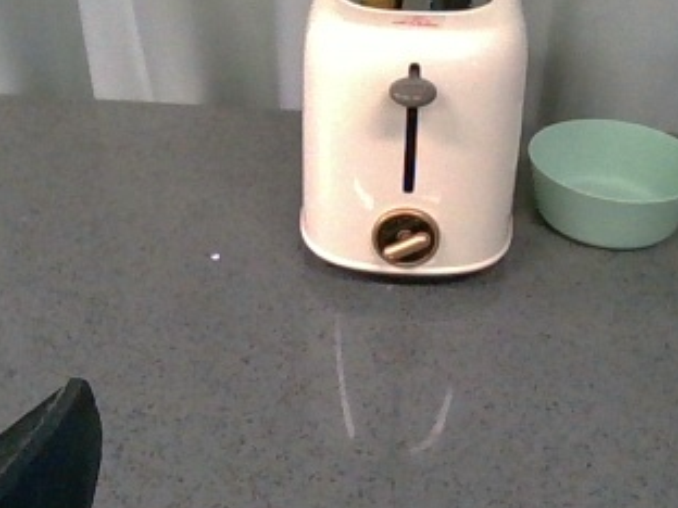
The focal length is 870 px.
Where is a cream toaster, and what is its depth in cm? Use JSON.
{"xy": [411, 85], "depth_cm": 45.0}
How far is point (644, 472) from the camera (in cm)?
41.7
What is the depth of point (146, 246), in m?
0.584
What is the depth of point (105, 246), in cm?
58.4
